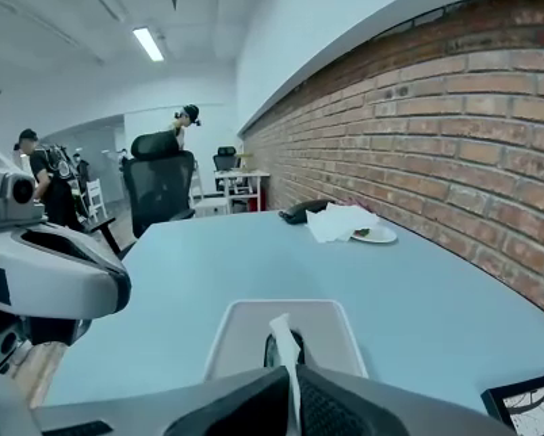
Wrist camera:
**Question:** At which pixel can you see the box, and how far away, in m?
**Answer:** [244, 322], 0.173 m

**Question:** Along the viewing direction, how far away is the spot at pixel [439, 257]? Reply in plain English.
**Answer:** The spot at pixel [439, 257] lies at roughly 0.396 m from the camera.

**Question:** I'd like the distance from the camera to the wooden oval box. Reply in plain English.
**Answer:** I don't see the wooden oval box anywhere in the frame.

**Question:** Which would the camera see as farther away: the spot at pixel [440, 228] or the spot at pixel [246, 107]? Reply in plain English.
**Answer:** In terms of distance to the camera, between the spot at pixel [440, 228] and the spot at pixel [246, 107] the larger belongs to the spot at pixel [246, 107].

